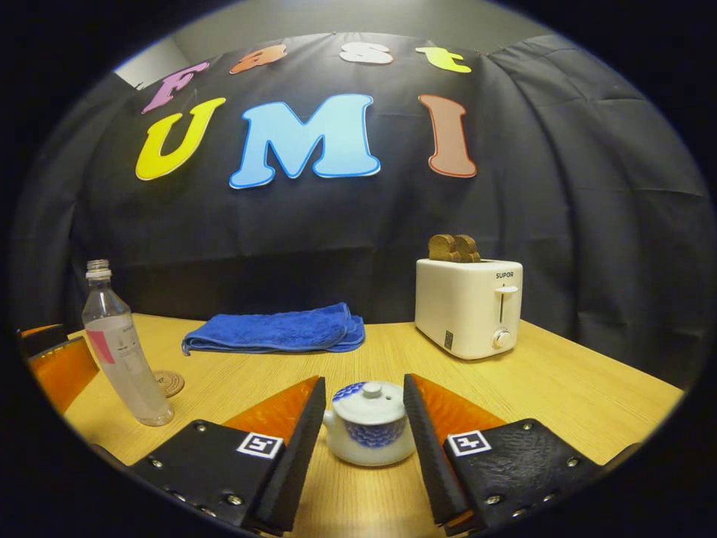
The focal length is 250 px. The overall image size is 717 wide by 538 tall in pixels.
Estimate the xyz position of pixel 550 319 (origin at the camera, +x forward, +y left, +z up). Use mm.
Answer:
(522, -566, -164)

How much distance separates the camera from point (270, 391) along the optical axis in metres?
0.262

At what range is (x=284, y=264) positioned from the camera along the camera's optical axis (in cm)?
51.5

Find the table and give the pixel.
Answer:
(556, 388)

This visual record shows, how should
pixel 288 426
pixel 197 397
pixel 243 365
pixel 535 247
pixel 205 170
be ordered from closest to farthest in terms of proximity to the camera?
pixel 288 426
pixel 197 397
pixel 243 365
pixel 205 170
pixel 535 247

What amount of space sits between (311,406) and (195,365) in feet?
1.107

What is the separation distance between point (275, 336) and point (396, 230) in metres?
0.358

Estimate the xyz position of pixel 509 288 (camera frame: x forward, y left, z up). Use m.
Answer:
(0.296, -0.219, -0.031)

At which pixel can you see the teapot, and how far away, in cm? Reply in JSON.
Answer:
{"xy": [369, 424], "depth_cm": 12.4}

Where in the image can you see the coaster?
(167, 383)

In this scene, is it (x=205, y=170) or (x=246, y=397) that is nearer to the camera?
(x=246, y=397)

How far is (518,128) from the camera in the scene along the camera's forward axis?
1.699ft

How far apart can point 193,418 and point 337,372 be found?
221 mm

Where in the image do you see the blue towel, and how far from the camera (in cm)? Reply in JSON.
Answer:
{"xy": [272, 332], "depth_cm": 40.5}

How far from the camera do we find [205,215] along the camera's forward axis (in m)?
0.478

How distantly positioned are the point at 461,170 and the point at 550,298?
48.1 centimetres

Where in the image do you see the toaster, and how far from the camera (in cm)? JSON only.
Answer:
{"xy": [470, 307], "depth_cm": 31.0}

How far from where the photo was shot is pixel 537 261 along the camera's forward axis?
0.531 meters

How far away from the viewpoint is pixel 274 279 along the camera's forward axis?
52.0cm

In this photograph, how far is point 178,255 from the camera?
1.588 feet

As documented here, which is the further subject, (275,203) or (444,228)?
(444,228)

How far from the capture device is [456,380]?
273 mm
